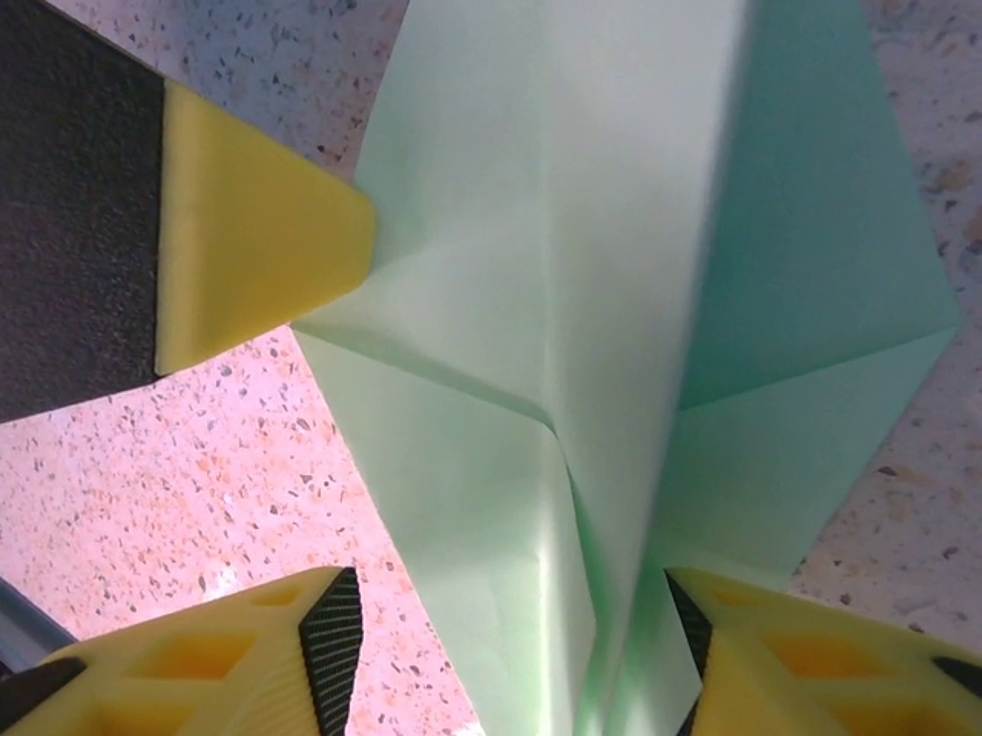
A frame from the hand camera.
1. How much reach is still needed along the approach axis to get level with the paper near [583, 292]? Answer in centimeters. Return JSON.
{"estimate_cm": 3.3}
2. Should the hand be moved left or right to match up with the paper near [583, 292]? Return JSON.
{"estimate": "right"}
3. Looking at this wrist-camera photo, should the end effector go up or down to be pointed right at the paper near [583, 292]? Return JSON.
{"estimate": "up"}
